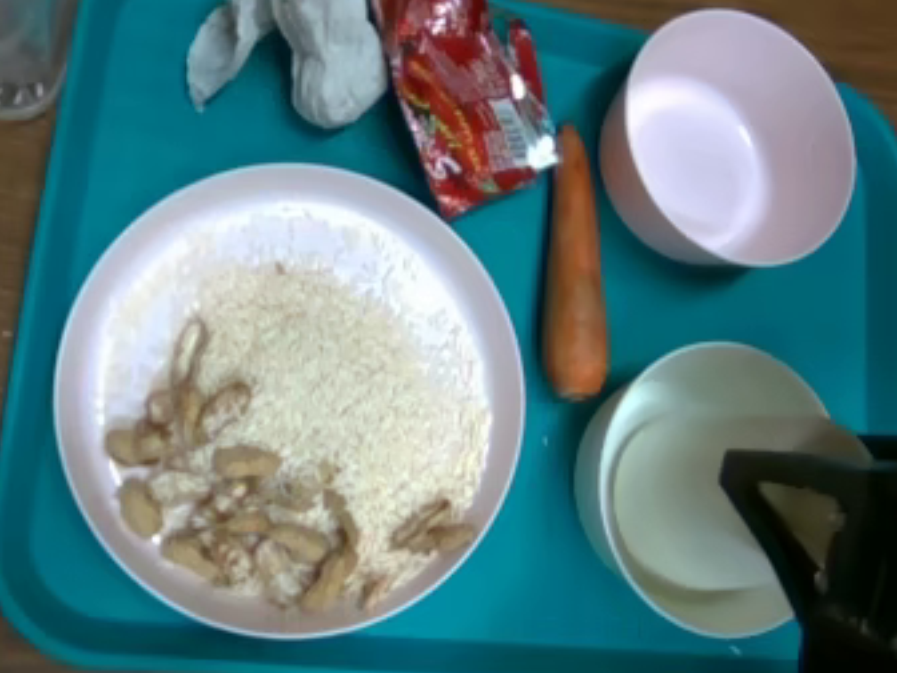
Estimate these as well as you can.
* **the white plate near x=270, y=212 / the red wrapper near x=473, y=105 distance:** 10.0cm.
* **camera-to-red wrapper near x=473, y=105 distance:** 37.7cm.
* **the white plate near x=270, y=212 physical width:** 18.6cm.
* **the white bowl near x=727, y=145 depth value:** 42.7cm.
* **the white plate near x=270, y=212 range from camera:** 35.9cm.
